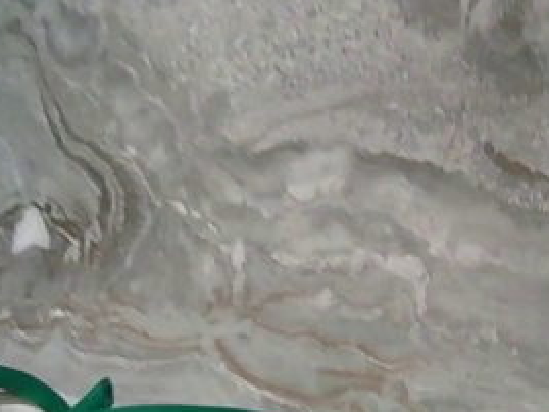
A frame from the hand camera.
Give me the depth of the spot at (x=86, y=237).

11.8 in

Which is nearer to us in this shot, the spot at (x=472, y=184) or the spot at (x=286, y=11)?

the spot at (x=472, y=184)

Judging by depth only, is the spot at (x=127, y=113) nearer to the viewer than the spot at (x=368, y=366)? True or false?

false

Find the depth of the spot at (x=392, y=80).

9.0 in

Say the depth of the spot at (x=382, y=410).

8.4 in

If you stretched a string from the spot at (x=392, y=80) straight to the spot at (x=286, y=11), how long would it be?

2.0 in

